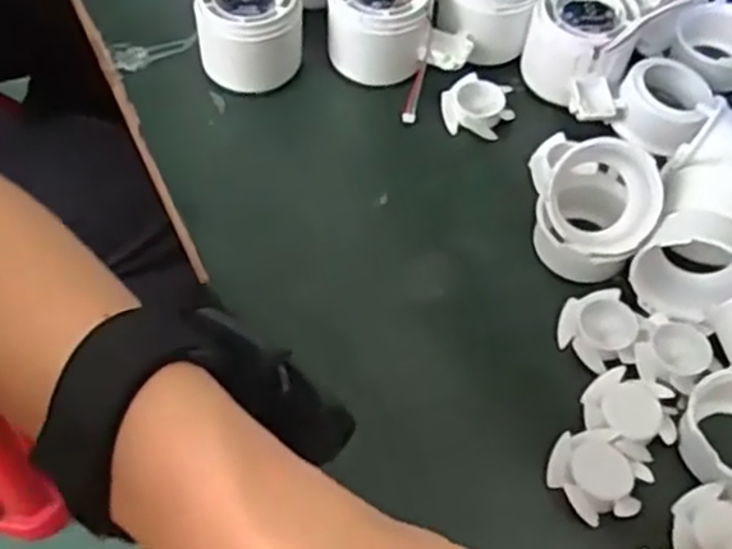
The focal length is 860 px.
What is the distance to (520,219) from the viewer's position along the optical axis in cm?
45.0

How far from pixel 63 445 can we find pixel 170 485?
4.6 cm

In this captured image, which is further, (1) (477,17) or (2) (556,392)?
(1) (477,17)

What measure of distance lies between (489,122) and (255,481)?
323 mm

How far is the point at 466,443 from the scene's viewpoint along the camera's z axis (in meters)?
0.391

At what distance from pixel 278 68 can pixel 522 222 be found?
0.164 m

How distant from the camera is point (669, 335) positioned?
41.4 centimetres

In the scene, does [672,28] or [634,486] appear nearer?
[634,486]

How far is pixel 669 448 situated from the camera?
0.384 metres

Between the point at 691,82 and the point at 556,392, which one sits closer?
the point at 556,392

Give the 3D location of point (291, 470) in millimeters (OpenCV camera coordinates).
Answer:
(-19, 50, 218)

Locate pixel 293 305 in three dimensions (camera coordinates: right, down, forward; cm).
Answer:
(-3.6, 1.5, 42.5)

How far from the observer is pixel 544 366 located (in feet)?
1.345

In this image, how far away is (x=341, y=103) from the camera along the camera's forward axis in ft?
1.674

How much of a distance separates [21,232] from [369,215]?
21.1 centimetres

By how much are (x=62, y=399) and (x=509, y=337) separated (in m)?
0.236

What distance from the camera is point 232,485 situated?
212 millimetres

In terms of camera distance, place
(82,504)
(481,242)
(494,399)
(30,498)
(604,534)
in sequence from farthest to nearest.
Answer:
(30,498) > (481,242) > (494,399) > (604,534) > (82,504)

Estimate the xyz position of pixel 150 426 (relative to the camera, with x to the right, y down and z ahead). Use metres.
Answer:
(-0.056, 0.040, 0.224)

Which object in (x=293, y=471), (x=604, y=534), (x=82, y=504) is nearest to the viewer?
(x=293, y=471)

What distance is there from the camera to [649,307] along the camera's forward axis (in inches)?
16.80

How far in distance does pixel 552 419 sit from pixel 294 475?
205 millimetres

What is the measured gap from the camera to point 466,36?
495 mm
